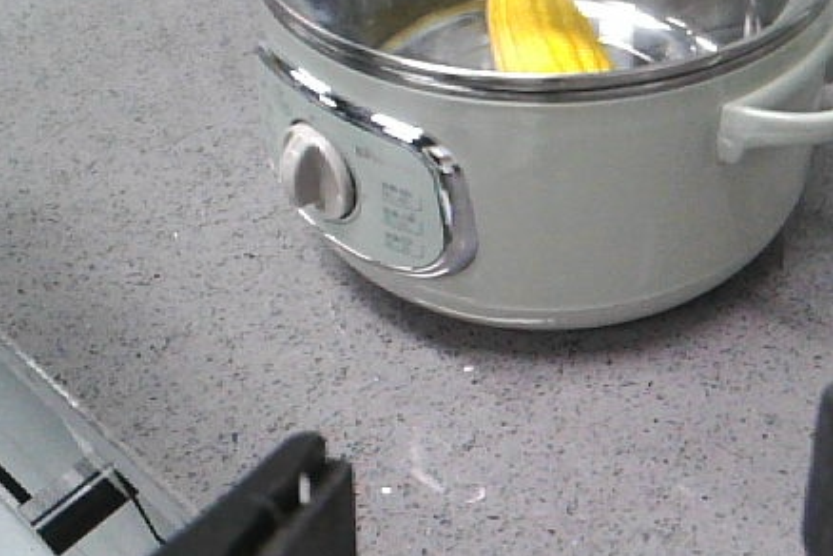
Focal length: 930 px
Which side of the yellow corn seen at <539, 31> would I tap, right or left as seen in the image, to move it farther from the knob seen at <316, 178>?
1. right
2. left
=> 2
After a 180-degree roll of the camera about its lens axis, is the knob pictured to the right or left of the yellow corn?
1. right
2. left
=> 1
Which way should the pot seen at <573, 200> slide to reach the nearer side edge of the photo, right or left?
1. right
2. left
=> 1
Placing a thin print of this photo face down on a lightbox and looking down through the paper, which side would the pot seen at <573, 200> appear on: right or left?
1. left
2. right
=> 1
If detections are sorted by top-left-origin y in ascending order, which comes first, the yellow corn or the knob?
1. the yellow corn
2. the knob
=> 1
